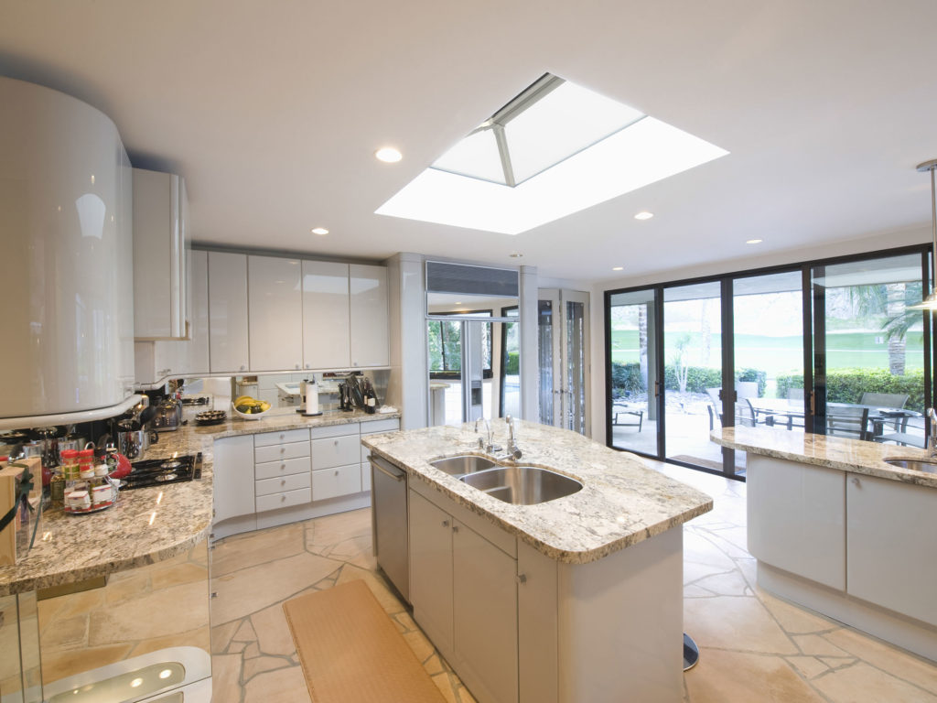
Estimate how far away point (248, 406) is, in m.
3.79
